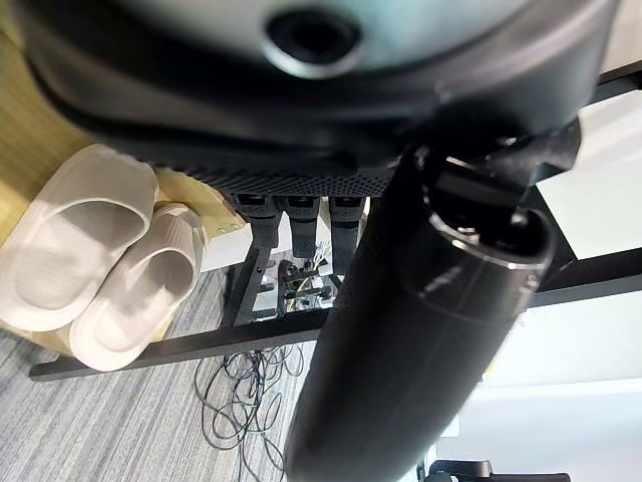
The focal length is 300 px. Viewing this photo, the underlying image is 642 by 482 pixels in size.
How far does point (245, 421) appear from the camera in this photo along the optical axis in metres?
0.876

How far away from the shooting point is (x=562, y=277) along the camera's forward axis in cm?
23.9

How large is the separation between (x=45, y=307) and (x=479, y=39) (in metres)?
0.428

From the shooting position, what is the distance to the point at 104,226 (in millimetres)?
366

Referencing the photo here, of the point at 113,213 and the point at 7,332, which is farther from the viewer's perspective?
the point at 7,332

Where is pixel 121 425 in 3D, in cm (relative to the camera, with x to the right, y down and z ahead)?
(-41.7, 33.6, 59.1)

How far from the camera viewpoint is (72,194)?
34.3 centimetres

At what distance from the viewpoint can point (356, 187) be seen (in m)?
0.086

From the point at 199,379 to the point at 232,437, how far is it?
19.9cm

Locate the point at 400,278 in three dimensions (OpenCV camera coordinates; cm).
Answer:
(1.0, 0.4, 4.7)

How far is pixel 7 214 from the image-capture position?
31.9 centimetres

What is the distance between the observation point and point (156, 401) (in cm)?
66.4

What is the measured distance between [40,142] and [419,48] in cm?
49.7

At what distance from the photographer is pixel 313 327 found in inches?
12.18

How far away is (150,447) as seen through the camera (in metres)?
0.629

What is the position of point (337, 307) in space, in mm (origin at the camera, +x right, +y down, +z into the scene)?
(0, 11, 62)

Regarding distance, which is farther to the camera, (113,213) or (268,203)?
(113,213)

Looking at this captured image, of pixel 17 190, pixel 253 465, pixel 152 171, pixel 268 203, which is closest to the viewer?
pixel 268 203

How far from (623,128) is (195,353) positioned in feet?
2.057

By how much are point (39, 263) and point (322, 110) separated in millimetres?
407

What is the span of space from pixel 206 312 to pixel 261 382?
312 millimetres

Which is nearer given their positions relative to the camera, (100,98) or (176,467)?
(100,98)

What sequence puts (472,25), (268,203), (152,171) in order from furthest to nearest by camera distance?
(152,171)
(268,203)
(472,25)
